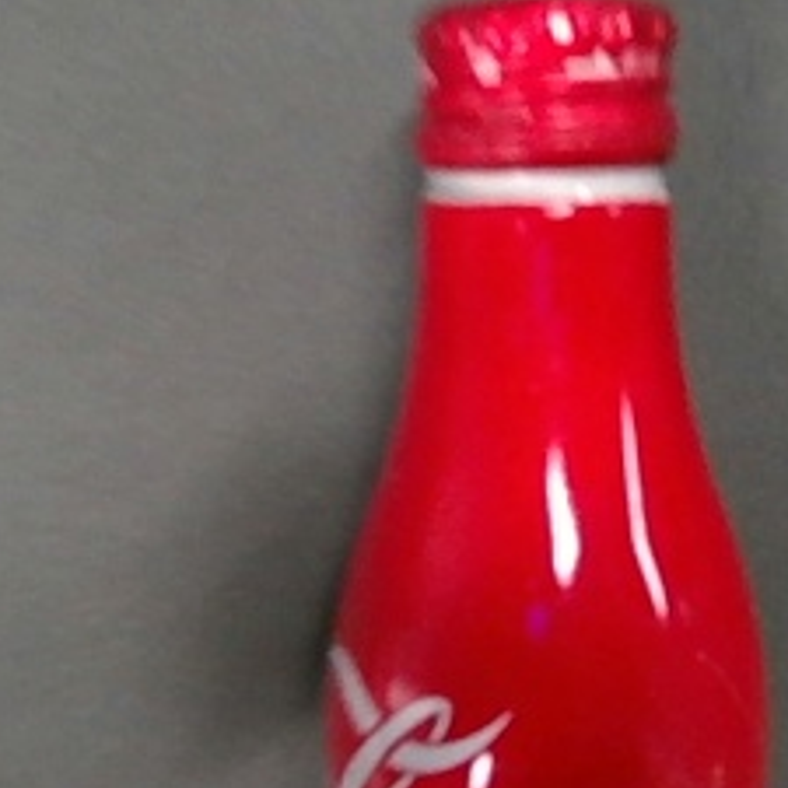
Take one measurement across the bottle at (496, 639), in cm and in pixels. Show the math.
True size ≈ 4.8 cm
Edge pixels: (334, 639), (758, 639)
Apparent size = 758 − 334 = 424 px
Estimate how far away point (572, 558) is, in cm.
14.0
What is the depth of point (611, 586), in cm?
14.0
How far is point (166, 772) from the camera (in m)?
0.188
